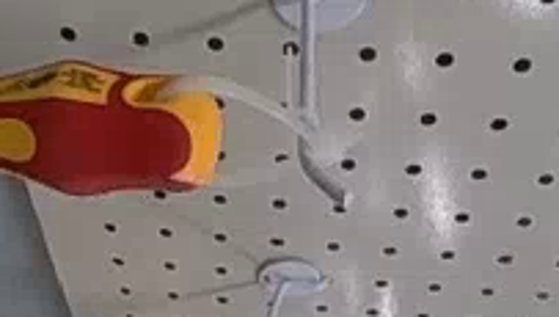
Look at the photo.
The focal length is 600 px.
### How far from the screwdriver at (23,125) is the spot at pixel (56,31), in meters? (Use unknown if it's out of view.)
0.108 meters

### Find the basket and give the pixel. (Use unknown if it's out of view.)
unknown

